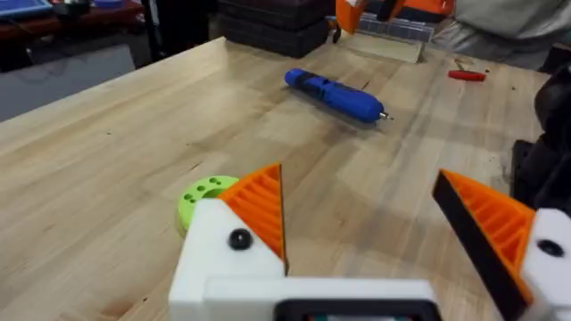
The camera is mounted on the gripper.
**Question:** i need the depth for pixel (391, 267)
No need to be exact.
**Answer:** around 338 mm

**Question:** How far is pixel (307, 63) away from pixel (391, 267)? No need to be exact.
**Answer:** around 541 mm

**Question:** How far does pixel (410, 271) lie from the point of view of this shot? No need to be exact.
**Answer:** around 335 mm

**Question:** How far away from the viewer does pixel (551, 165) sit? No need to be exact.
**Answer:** around 392 mm

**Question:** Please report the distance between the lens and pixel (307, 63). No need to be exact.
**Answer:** around 756 mm

